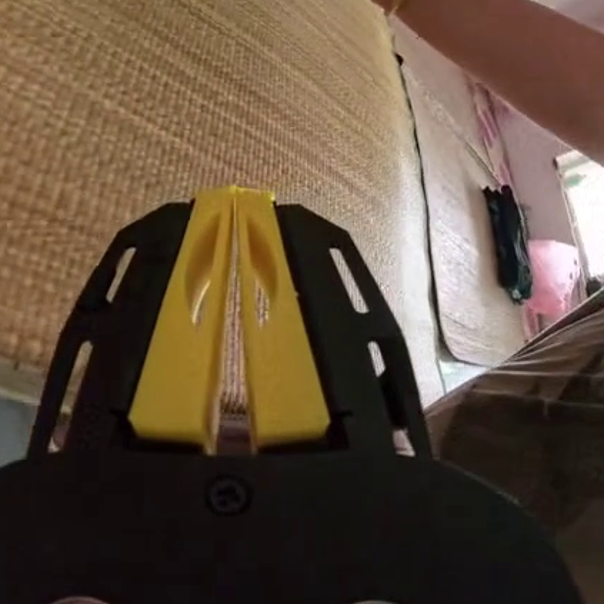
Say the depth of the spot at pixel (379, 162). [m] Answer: 0.727 m
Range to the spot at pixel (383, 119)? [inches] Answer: 31.0 in
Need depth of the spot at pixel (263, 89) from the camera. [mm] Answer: 493 mm
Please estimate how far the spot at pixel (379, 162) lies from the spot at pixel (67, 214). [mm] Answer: 593 mm
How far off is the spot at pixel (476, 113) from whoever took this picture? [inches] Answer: 72.1 in
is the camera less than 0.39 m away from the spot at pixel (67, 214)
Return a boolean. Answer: true
